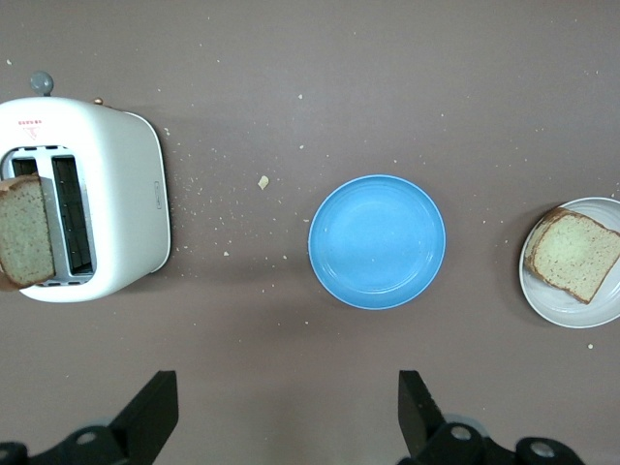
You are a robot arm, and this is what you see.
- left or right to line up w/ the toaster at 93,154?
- Should be left.
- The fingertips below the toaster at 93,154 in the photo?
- Yes.
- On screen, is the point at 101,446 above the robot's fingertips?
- No.
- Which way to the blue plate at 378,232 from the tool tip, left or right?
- Hmm, right.
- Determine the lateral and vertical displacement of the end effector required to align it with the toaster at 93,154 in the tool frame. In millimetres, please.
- Move 219 millimetres to the left and 128 millimetres up.
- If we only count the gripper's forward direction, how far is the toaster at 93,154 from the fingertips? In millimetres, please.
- Approx. 234 millimetres.
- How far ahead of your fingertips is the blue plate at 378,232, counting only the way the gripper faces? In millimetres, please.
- Close to 397 millimetres.
